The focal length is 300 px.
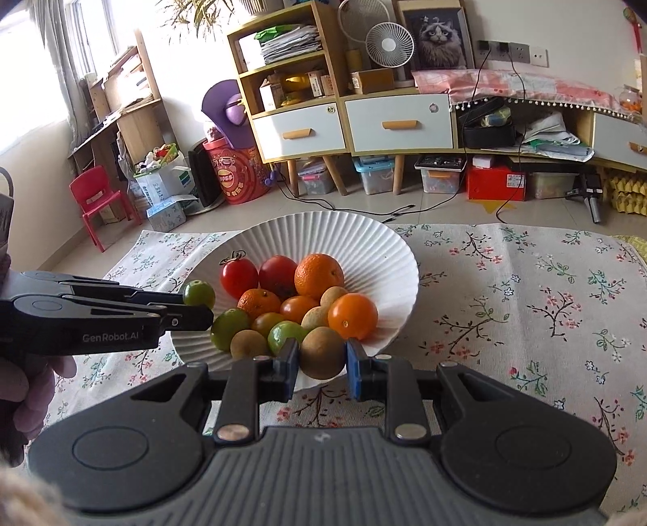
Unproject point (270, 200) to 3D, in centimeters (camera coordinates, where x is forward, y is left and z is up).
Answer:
(134.2, 23.1, 34.2)

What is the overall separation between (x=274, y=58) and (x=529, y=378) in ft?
3.790

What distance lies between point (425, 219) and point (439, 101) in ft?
1.323

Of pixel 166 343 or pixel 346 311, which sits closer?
pixel 346 311

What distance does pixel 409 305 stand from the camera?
0.641 feet

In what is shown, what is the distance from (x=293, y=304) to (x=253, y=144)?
121.9 centimetres

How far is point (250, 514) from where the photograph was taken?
35 mm

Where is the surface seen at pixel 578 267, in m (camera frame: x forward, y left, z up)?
(0.211, -0.248, 0.007)

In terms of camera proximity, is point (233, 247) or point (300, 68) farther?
point (300, 68)

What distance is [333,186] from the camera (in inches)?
49.12

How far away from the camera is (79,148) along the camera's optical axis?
4.957 ft

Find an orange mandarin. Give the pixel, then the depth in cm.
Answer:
(319,274), 23.7 cm

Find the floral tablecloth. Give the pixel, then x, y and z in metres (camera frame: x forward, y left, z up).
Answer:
(525, 291), at (0.211, -0.172, -0.014)

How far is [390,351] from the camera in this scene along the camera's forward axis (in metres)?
0.210

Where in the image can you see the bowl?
(377, 270)

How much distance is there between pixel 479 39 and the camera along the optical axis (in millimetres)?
759

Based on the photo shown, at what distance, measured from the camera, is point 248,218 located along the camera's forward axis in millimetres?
1260

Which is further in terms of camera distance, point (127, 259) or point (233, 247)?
point (127, 259)

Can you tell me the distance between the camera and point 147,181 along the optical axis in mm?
1405

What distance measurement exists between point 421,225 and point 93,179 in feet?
6.976
